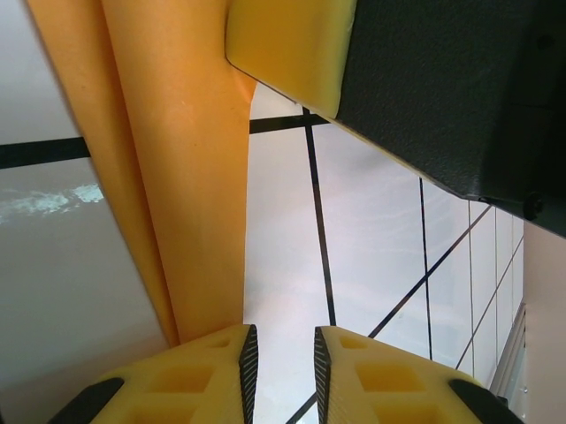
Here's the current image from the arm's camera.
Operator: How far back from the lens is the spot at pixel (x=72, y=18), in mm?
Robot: It's about 64 mm away.
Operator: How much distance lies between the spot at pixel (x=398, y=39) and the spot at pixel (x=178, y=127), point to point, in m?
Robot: 0.049 m or so.
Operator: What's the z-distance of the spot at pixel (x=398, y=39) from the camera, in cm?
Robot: The spot at pixel (x=398, y=39) sits about 6.4 cm away.
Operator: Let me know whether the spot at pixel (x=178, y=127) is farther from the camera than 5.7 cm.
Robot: yes
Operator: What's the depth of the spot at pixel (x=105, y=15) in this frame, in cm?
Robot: Maybe 6.8 cm.
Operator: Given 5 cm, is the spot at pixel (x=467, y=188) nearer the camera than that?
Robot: no
